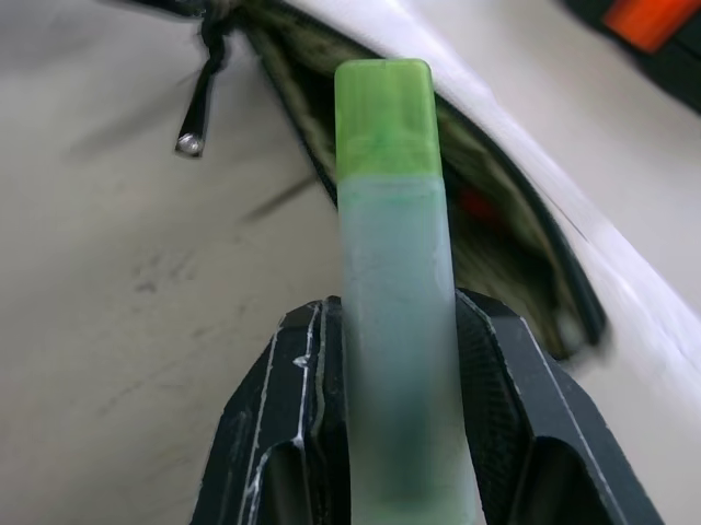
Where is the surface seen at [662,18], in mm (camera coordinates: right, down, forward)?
(191, -149, 260)

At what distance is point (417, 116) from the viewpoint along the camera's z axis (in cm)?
9.7

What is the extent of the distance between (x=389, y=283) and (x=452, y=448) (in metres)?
0.033

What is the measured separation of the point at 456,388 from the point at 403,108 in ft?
0.200

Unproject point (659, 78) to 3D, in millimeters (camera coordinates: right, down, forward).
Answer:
(206, -122, 281)

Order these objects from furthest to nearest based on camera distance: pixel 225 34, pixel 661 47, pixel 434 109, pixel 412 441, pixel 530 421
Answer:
pixel 661 47 > pixel 225 34 > pixel 434 109 > pixel 412 441 > pixel 530 421

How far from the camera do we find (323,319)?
0.083 metres

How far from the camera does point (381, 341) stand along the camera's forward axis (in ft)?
0.273

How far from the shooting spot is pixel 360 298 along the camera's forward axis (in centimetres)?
8.7

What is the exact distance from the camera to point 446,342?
0.084m

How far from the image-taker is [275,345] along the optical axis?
0.072 m

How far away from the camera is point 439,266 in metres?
0.088

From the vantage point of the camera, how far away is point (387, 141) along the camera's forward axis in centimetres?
9.5

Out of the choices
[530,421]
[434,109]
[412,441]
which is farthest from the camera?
[434,109]

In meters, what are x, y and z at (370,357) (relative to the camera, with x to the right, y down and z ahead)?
(0.005, 0.018, 0.083)

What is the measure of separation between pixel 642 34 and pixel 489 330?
0.991ft

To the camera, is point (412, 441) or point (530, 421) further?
point (412, 441)

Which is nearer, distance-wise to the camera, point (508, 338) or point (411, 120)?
point (508, 338)

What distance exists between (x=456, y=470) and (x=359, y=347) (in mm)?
29

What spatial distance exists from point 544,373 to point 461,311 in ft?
0.078

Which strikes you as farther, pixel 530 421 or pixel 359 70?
pixel 359 70

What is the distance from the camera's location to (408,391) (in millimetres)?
81
